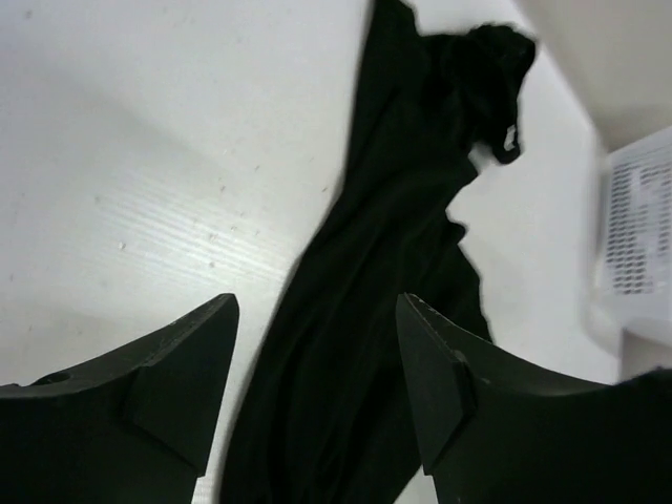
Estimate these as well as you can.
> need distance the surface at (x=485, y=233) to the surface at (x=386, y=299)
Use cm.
Somewhere around 18.4 cm.
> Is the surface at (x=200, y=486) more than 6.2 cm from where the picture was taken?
Yes.
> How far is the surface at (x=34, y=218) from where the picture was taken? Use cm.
It's roughly 18.3 cm from the lens.
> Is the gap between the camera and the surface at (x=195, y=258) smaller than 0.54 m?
Yes.
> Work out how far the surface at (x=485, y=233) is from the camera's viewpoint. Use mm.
I'd estimate 435 mm.
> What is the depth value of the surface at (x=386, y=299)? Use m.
Its depth is about 0.311 m.
